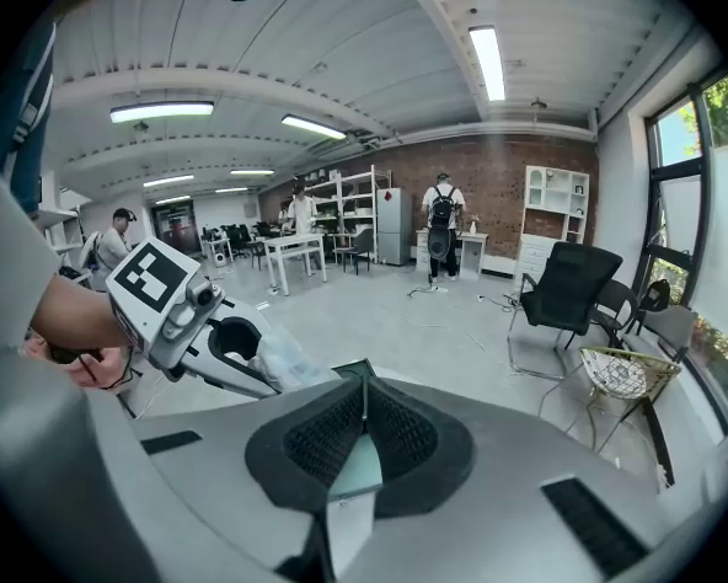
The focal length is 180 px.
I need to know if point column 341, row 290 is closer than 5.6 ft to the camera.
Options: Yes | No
No
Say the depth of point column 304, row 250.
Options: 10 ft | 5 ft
10 ft
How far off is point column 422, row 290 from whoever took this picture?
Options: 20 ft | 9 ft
9 ft
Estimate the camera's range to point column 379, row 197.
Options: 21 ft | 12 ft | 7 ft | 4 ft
12 ft
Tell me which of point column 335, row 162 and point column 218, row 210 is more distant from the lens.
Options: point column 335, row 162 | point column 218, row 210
point column 218, row 210
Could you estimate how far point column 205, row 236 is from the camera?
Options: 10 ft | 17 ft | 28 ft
17 ft
